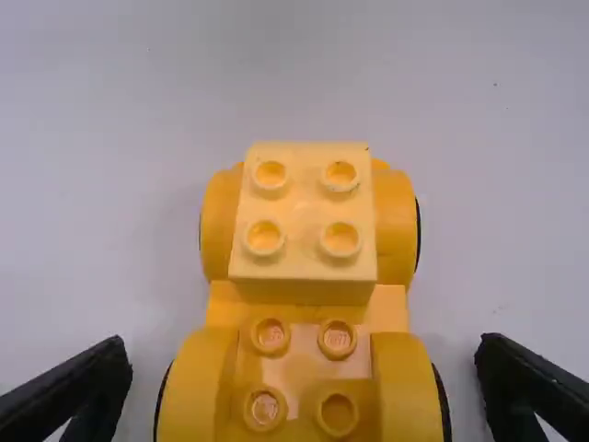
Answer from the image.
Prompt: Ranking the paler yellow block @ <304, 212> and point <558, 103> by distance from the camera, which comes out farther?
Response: point <558, 103>

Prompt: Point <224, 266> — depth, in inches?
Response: 3.7 inches

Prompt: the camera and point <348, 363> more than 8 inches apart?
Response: nope

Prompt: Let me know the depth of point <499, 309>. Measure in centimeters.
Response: 10.9 centimeters

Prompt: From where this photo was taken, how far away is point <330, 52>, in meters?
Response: 0.170 meters

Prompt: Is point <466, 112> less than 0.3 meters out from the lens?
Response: yep

